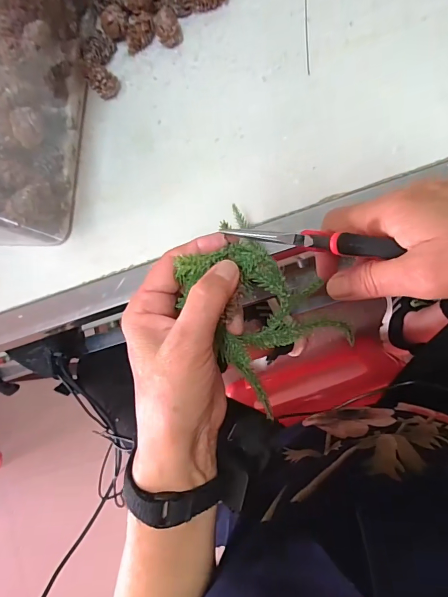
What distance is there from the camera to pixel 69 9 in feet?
1.08

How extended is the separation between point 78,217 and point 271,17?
0.842 ft

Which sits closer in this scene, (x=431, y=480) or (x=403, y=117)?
(x=431, y=480)

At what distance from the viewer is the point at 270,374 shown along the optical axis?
92.8 centimetres

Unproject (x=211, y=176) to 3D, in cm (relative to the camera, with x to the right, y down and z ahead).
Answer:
(-1.1, -10.9, 33.6)

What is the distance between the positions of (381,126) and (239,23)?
0.17 metres

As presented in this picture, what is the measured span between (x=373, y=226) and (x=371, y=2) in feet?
0.86

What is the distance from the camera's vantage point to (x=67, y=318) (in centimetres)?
34.5

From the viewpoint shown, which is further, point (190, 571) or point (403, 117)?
point (403, 117)

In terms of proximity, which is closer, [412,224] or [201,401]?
[412,224]

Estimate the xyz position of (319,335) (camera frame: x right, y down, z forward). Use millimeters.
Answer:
(266, 103, 1038)

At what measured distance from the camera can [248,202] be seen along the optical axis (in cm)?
32.7

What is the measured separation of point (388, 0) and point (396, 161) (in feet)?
0.48

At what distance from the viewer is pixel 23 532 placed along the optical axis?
130.9 centimetres

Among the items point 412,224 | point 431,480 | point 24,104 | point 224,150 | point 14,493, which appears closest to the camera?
point 412,224

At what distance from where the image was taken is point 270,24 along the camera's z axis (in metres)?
0.34

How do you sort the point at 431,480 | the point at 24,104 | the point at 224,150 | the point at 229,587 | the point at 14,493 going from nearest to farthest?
1. the point at 229,587
2. the point at 431,480
3. the point at 24,104
4. the point at 224,150
5. the point at 14,493

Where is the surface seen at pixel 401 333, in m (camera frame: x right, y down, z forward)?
(0.393, 0.077, 0.829)

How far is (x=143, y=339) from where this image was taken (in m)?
0.22

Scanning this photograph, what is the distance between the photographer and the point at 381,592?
18.6cm

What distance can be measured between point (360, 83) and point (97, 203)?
0.26m

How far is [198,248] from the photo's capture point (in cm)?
23.3

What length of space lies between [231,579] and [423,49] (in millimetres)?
430
